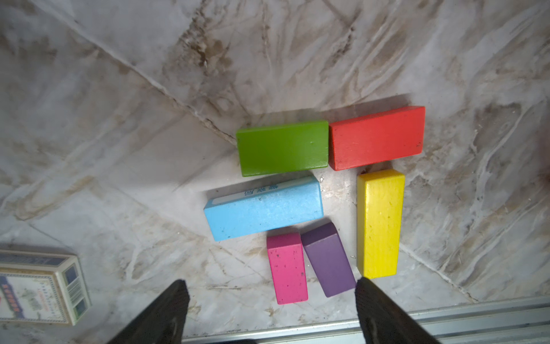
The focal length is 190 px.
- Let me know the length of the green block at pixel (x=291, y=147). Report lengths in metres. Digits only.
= 0.059
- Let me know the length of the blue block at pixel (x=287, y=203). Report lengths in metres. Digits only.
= 0.085
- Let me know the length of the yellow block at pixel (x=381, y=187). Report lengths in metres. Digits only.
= 0.090
